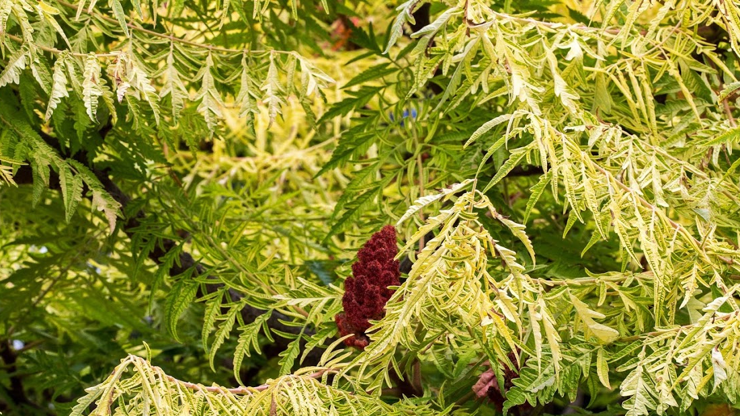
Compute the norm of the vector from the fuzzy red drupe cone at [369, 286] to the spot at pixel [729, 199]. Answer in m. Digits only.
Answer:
0.44
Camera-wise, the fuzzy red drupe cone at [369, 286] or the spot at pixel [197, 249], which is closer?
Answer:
fuzzy red drupe cone at [369, 286]
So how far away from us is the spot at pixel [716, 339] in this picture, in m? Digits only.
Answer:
1.39
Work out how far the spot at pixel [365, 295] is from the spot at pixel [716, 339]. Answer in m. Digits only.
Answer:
0.38
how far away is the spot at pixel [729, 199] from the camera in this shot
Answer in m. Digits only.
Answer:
1.62
